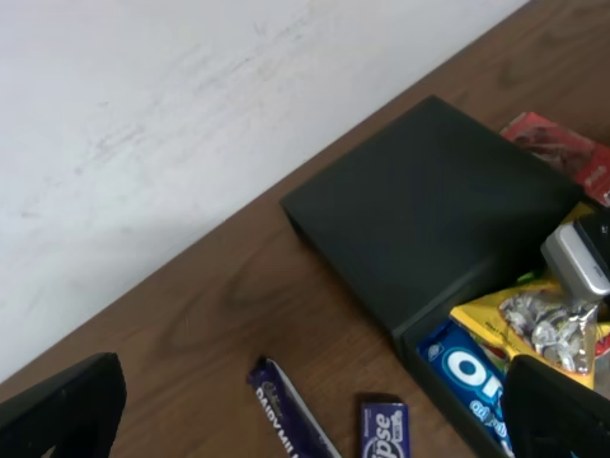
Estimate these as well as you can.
1. What advance is still needed to bring the fingertips level with the red packet at pixel (587, 160)?
A. 326 millimeters
B. 160 millimeters
A.
2. What advance is still needed to bring the fingertips level with the box at pixel (428, 214)?
A. 260 millimeters
B. 137 millimeters
A.
3. Need the left-right offset of the box at pixel (428, 214) wrt the fingertips.
A. 105 millimeters right
B. 105 millimeters left
A.
